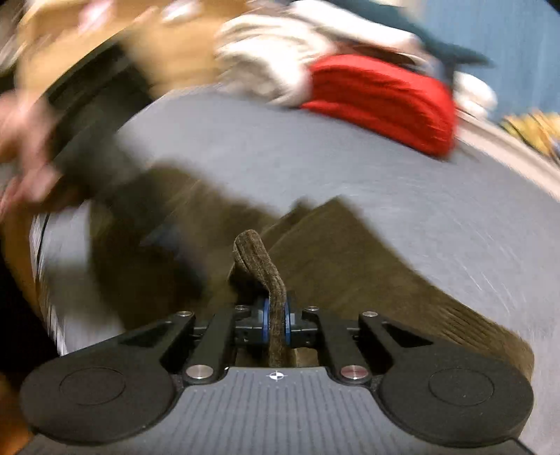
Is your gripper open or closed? Closed, or nearly so.
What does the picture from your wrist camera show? A black two-fingered gripper is at a dark olive-brown piece of fabric on a grey surface, with red, white and other coloured cloth-like items in the background and a blurry dark object at the left.
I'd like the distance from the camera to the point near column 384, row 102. 72 cm
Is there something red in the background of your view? Yes, there is a red bundle in the background.
